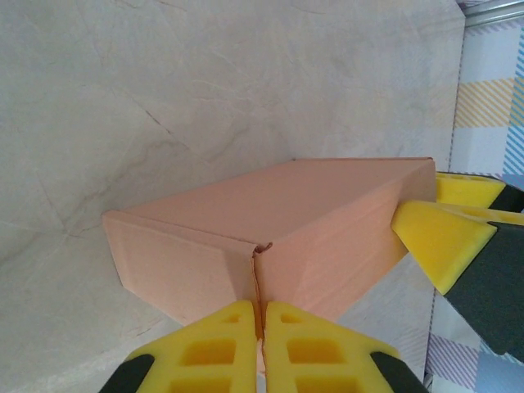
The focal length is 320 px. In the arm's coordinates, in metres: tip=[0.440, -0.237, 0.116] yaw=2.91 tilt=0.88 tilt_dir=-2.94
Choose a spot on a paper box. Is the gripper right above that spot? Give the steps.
Paper box: at (295, 232)
Going straight down, the gripper lands at: (193, 290)
Offset right in the image ≈ 0.015 m
Offset up in the image ≈ 0.023 m
Image right, in the arm's axes = (cos(yaw), sin(yaw)) = (cos(2.91), sin(2.91)) = (-0.973, 0.230)
Image up, in the arm's axes = (-sin(yaw), cos(yaw)) = (-0.230, -0.973)
Move = offset right × image right + offset up × image up = 0.015 × (-0.973, 0.230) + 0.023 × (-0.230, -0.973) = (-0.020, -0.019) m
New position = tip + move = (0.440, -0.237) + (-0.020, -0.019) = (0.420, -0.256) m
Length of the move = √((-0.020)² + (-0.019)²) = 0.028 m
Lined up (within 0.02 m)? 0.028 ≥ 0.02, so no
